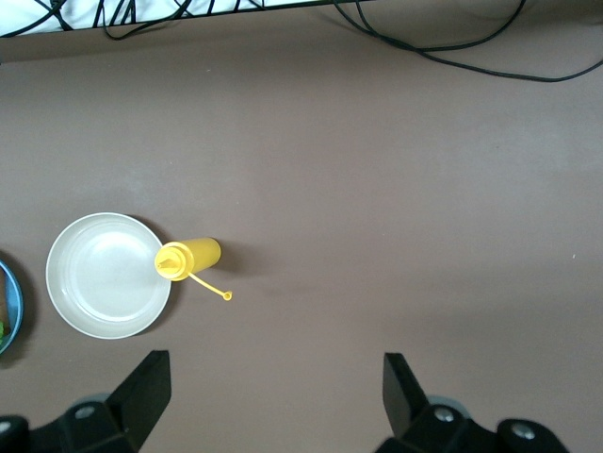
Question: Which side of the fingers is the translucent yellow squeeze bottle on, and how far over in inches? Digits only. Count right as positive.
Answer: -5.3

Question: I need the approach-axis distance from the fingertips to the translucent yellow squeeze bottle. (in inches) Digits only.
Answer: 10.8

